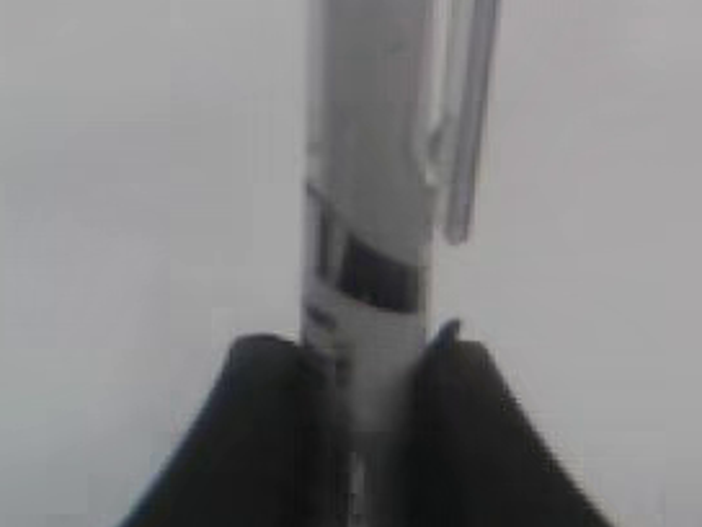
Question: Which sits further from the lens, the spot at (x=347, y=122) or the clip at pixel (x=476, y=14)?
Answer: clip at pixel (x=476, y=14)

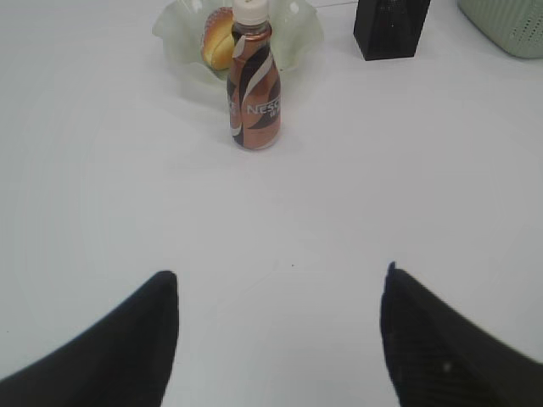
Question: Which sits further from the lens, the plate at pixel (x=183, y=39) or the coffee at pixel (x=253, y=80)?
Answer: plate

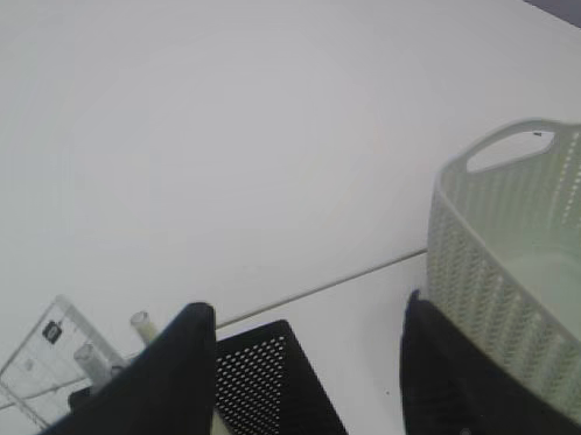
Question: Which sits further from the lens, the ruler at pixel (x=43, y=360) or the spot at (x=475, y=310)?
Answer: spot at (x=475, y=310)

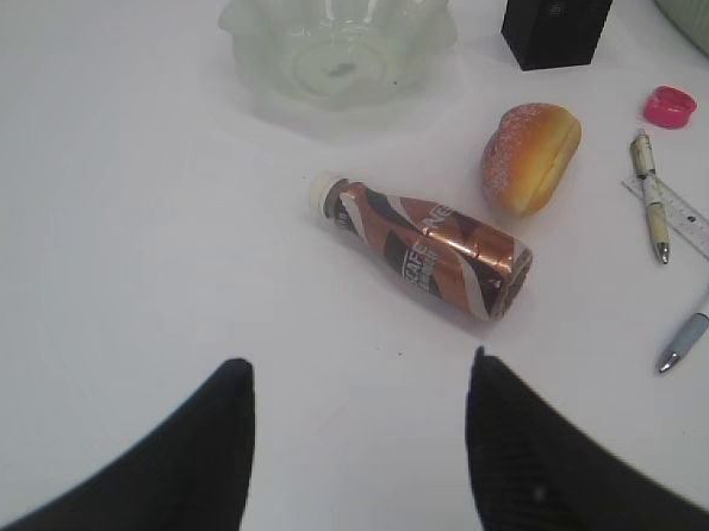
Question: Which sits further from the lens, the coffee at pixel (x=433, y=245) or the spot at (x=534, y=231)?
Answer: spot at (x=534, y=231)

